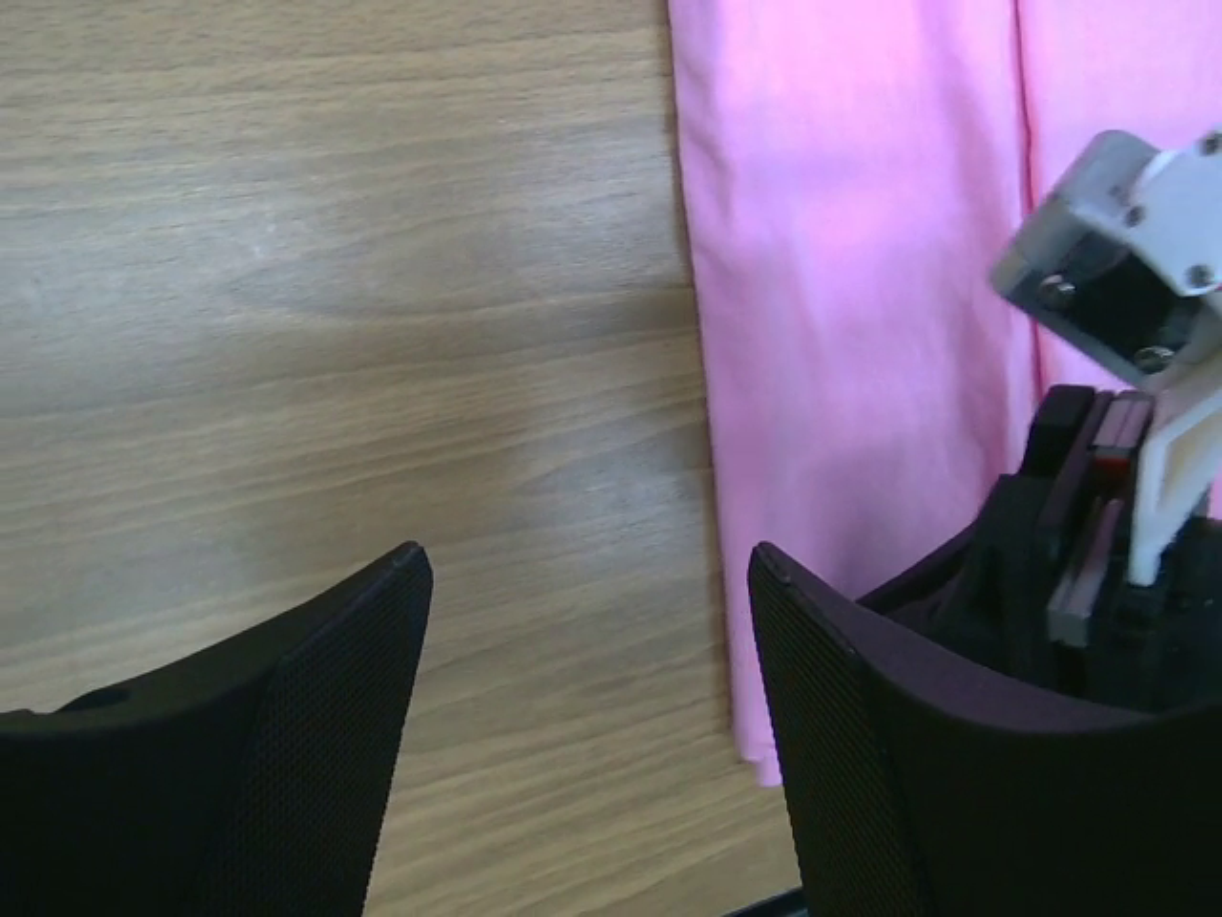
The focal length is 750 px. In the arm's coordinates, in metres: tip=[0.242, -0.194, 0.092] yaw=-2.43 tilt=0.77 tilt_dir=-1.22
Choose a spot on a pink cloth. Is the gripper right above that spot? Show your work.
Pink cloth: pixel (871, 144)
Spot straight below the gripper: (508, 489)
Offset right in the image ≈ 0.115 m
Offset up in the image ≈ 0.104 m
Image right, in the arm's axes = (cos(yaw), sin(yaw)) = (cos(-2.43), sin(-2.43)) = (-0.757, -0.653)
Image up, in the arm's axes = (-sin(yaw), cos(yaw)) = (0.653, -0.757)
Move = offset right × image right + offset up × image up = 0.115 × (-0.757, -0.653) + 0.104 × (0.653, -0.757) = (-0.019, -0.154) m
Goal = tip + move = (0.242, -0.194) + (-0.019, -0.154) = (0.223, -0.348) m
Distance to move = √((-0.019)² + (-0.154)²) = 0.155 m
Lined up (within 0.02 m)? 0.155 ≥ 0.02, so no
